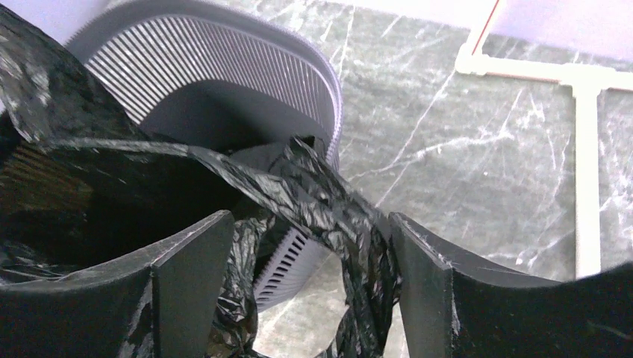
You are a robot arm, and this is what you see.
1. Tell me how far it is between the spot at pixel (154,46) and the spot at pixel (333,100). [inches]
7.8 in
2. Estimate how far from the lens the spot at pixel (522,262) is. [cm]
44.7 cm
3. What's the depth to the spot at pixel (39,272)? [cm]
20.9 cm
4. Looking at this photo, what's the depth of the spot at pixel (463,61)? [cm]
53.0 cm
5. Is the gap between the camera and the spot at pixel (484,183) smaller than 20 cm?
no
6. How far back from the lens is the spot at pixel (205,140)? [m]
0.434 m
